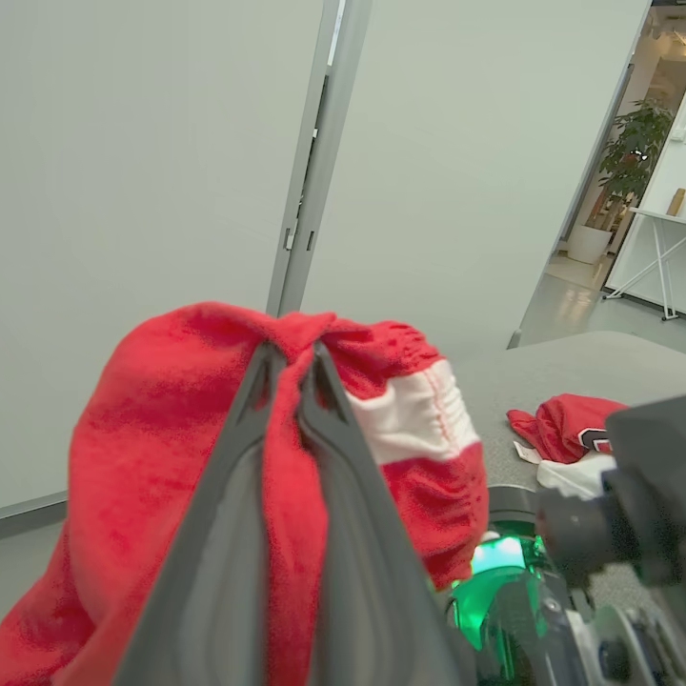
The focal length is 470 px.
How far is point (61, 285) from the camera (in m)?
0.58
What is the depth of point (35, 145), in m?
0.50
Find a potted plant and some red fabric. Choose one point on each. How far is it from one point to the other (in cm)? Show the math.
Potted plant: pixel (634, 149), depth ≈ 402.8 cm
Red fabric: pixel (566, 427), depth ≈ 49.4 cm
Offset in the image plane ≈ 329.6 cm
Depth offset = 402.8 - 49.4 = 353.4 cm
Straight-line distance = sqrt(offset in the image plane^2 + depth offset^2) = sqrt(329.6^2 + 353.4^2) = 483.2 cm
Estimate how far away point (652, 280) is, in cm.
371.4
